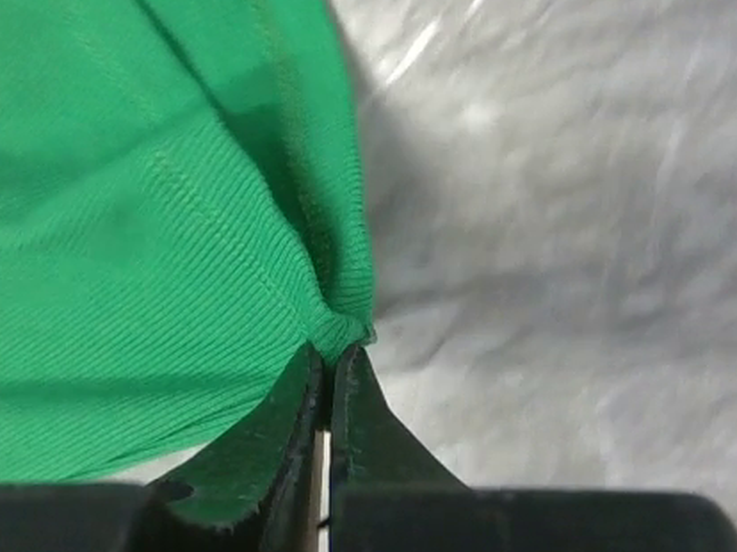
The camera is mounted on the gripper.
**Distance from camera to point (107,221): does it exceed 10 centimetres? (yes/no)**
yes

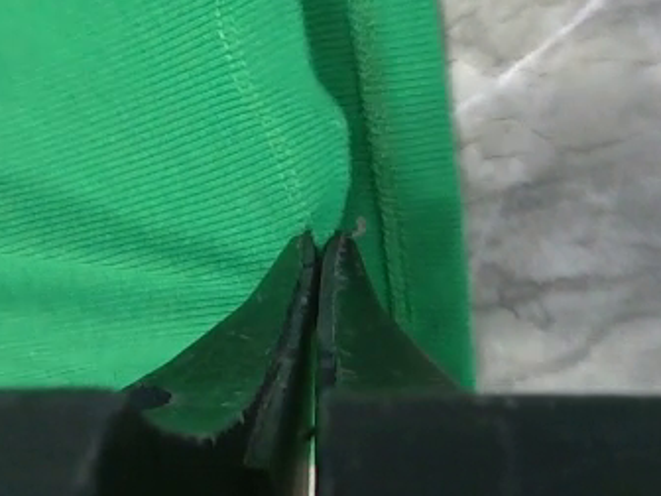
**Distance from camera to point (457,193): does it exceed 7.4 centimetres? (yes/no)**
yes

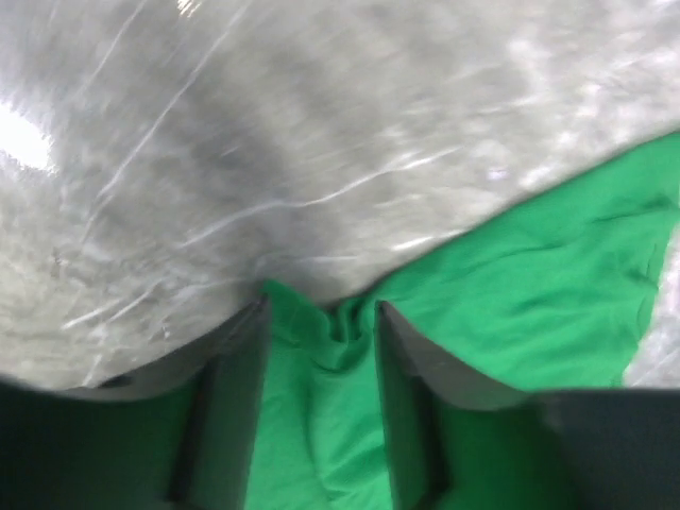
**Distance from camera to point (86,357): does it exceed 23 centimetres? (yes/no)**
no

